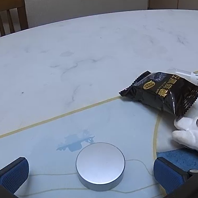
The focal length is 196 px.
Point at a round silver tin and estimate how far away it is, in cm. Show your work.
Location: (100, 166)
Edge pixels: (75, 166), (125, 166)
Size in the image = 125 - 75 = 50 px
Real size: about 3.9 cm
Depth = focal length * real size / size in the image = 196 * 3.9 / 50 = 15.3 cm
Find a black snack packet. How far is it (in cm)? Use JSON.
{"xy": [161, 92], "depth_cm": 18.3}
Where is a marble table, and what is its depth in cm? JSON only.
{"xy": [41, 53], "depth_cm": 31.4}
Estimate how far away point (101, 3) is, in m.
1.058
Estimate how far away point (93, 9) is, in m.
1.066
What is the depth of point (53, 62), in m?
0.288
